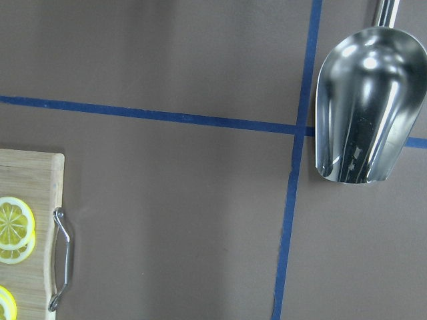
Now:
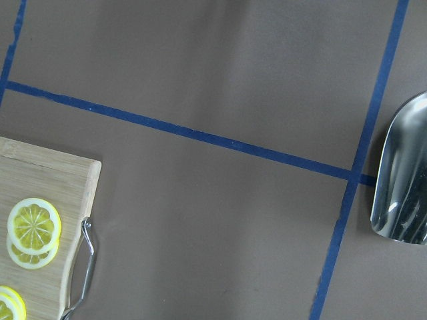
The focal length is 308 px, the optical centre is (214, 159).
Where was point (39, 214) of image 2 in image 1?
[11, 211]
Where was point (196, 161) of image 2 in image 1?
[152, 139]
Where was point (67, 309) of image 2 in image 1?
[54, 295]
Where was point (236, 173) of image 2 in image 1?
[191, 144]
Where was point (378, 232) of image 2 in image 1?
[327, 177]
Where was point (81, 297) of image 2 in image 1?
[65, 282]
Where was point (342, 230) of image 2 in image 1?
[296, 182]
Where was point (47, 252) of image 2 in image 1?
[25, 245]
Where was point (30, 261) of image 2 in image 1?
[11, 256]
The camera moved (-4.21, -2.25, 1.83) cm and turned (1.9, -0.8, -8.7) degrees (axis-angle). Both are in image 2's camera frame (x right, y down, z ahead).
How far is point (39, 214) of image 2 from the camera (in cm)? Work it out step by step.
Same point in image 1: (11, 211)
Lens distortion: small
Corrected for the turn = (11, 211) rotated by (-1.9, 0.8, 8.7) degrees = (10, 190)
Parallax in x = 10 - 39 = -29 px
Pixels from centre = 10 - 214 = -204 px
Depth = (focal length * move right - pixels from centre * move ahead) / parallax = (308 * (-4.21) - (-204) * 1.83) / (-29) = (-1296.68 - (-373.32)) / (-29) = -923.36 / (-29) = 31.8 cm
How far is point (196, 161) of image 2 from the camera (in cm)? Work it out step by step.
Same point in image 1: (152, 139)
Lens distortion: small
Corrected for the turn = (152, 139) rotated by (-1.9, 0.8, 8.7) degrees = (160, 140)
Parallax in x = 160 - 196 = -36 px
Pixels from centre = 160 - 214 = -54 px
Depth = (focal length * move right - pixels from centre * move ahead) / parallax = (308 * (-4.21) - (-54) * 1.83) / (-36) = (-1296.68 - (-98.82)) / (-36) = -1197.86 / (-36) = 33.3 cm
